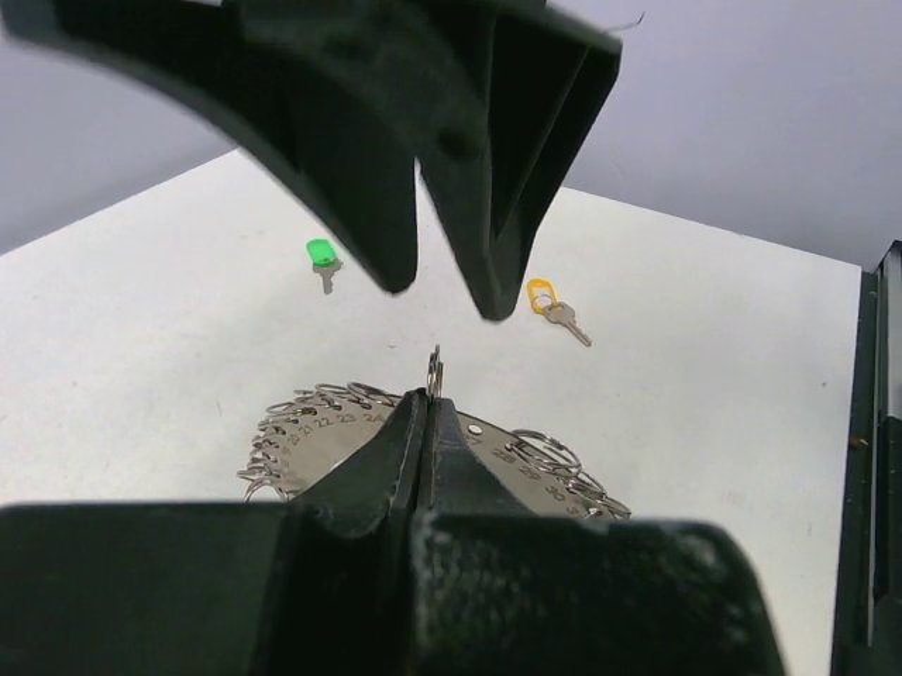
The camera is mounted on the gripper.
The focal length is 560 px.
Shifting my gaze from the green key at [324, 258] to the yellow-orange key at [551, 306] in this shot, do my eyes move right or left? Format: JSON
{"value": "right"}

From the wrist camera's view, which side of the yellow-orange key at [551, 306] faces toward the gripper: left or right? Format: JSON
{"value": "left"}

